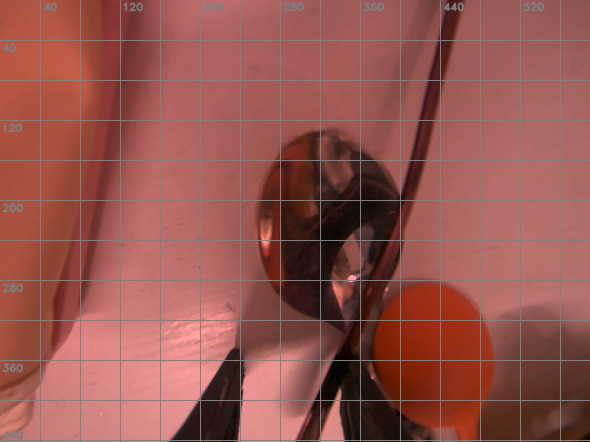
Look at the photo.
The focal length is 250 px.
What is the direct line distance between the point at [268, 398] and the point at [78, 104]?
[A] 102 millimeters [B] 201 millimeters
A
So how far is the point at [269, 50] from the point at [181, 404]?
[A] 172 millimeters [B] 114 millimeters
B
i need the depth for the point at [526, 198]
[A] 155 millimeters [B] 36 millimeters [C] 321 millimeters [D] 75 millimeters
D
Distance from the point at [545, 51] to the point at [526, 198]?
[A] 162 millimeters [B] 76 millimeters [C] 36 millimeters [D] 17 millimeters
C
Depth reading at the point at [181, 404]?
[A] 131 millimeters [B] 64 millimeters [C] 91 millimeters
C
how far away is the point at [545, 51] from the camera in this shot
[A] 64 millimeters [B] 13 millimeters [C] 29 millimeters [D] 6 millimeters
A
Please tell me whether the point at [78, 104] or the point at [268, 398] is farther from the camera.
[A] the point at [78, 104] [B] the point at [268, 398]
B
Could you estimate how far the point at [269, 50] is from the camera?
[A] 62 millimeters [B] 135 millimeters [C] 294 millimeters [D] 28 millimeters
A
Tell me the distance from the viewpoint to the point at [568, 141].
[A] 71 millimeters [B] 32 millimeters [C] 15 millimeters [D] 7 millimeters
A
